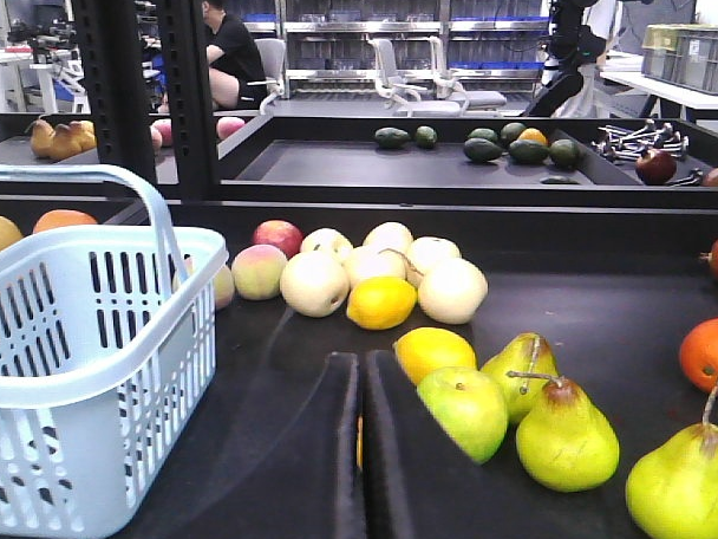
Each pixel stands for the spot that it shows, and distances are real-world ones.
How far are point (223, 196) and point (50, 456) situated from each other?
2.320ft

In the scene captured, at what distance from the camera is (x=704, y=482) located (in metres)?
0.398

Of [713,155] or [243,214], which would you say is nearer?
[243,214]

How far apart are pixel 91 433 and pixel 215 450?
15.3 cm

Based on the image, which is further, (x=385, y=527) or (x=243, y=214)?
(x=243, y=214)

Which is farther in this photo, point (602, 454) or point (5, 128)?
point (5, 128)

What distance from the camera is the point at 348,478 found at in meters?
0.075

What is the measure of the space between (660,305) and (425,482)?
79.8cm

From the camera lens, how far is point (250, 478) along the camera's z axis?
73 millimetres

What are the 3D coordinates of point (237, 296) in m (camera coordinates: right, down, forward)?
(-0.165, 0.036, 0.794)

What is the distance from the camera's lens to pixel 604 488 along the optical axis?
1.569 feet

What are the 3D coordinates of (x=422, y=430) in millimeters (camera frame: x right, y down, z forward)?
(9, 24, 87)

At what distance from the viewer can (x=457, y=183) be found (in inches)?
50.77

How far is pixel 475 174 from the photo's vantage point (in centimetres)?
136.5

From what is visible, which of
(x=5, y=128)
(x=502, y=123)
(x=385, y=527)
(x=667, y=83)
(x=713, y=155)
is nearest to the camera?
(x=385, y=527)

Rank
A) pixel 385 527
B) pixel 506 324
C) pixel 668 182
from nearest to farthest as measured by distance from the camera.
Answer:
pixel 385 527 < pixel 506 324 < pixel 668 182

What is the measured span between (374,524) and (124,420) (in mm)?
358

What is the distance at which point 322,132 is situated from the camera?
1700mm

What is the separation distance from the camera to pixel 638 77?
2.610 m

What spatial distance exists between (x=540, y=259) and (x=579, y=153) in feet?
1.929

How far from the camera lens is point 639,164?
4.102 ft

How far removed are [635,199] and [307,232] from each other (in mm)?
561

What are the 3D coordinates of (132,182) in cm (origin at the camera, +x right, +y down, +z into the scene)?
(-16.4, -6.3, 42.4)
